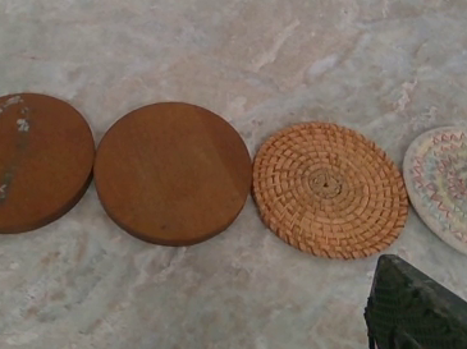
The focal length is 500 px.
[request] Does a leftward nudge carry the woven rattan disc at pixel (328,189) away from the centre or toward the centre of the image?
[reply] toward the centre
[request] If a robot misplaced the plain brown disc at pixel (174,166) onto the woven rattan disc at pixel (328,189)'s location, which direction in the image fixes it, left or right?
[reply] left
[request] If the image were flipped top to bottom before planning, on which side, left or right, would the scuffed brown disc at pixel (14,160) appear?
[reply] left
[request] Which is horizontally closer to the right edge of the image, the scuffed brown disc at pixel (14,160) or the plain brown disc at pixel (174,166)?
[reply] the plain brown disc
